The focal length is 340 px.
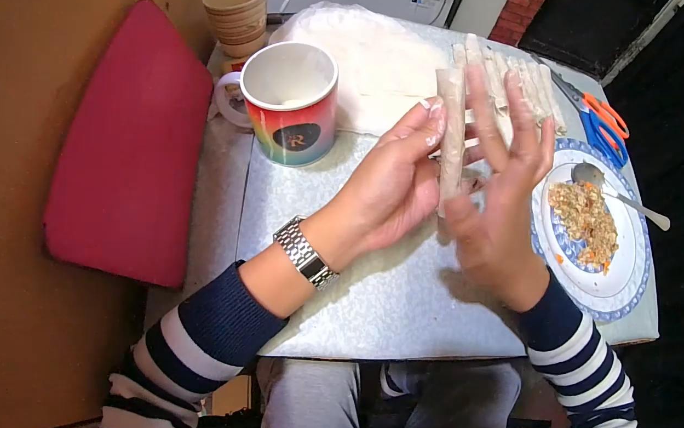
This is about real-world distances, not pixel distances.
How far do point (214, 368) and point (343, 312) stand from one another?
12.0cm

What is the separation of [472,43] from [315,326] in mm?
394

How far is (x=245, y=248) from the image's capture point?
29.8 centimetres

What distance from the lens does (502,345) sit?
0.276 metres

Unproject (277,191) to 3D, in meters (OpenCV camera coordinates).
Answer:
(-0.062, -0.022, 0.320)

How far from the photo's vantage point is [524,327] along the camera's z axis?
27.0 centimetres

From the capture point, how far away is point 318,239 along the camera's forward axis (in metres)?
0.229

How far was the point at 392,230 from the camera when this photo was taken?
24.5cm

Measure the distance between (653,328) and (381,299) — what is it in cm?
38.7

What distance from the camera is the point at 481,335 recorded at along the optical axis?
0.919 feet

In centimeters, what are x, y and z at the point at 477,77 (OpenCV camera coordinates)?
(8.3, -8.7, 18.6)

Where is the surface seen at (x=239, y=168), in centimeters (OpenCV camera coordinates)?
(-10.1, -4.7, 32.3)

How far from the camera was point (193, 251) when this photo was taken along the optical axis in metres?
0.288

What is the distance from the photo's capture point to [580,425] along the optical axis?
0.227 m

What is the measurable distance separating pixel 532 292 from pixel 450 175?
11.3 cm

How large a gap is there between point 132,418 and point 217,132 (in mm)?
282

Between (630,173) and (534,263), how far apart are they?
12.93 inches

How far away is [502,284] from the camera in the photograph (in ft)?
0.722
